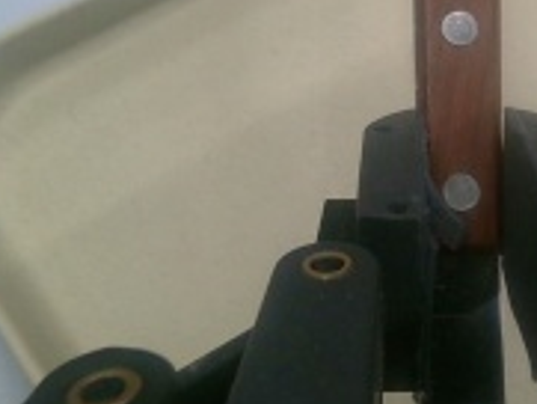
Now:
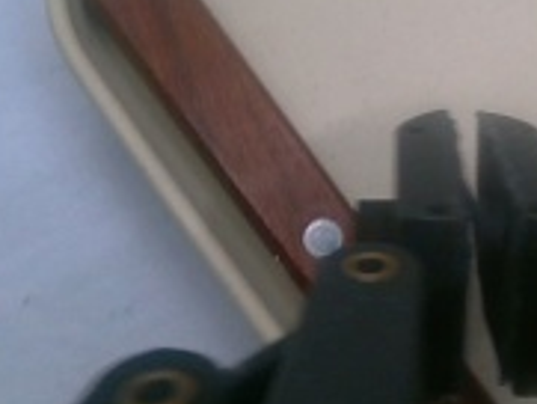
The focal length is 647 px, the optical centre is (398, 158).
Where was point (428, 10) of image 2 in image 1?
[241, 155]
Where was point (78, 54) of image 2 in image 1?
out of view
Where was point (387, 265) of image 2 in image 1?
on the gripper
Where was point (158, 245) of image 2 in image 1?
[2, 359]
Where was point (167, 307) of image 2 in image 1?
out of view
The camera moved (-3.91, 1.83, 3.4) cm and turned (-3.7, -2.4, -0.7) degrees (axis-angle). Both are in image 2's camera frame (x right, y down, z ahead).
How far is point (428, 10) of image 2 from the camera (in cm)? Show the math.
Same point in image 1: (241, 155)
Lens distortion: small
With the camera's turn undone = (241, 155) rotated by (3.7, 2.4, 0.7) degrees = (269, 112)
Shift in x = 269 − 428 = -159 px
Pixels from centre = 269 − 398 = -129 px
Depth = (focal length × move right − pixels from centre × move ahead) ÷ shift = (647 × (-3.91) − (-129) × 3.4) ÷ (-159) = (-2529.77 − (-438.6)) ÷ (-159) = -2091.17 ÷ (-159) = 13.2 cm
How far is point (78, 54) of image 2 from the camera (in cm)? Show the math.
Same point in image 1: out of view, so can't triangulate
Depth ≈ 10.6 cm
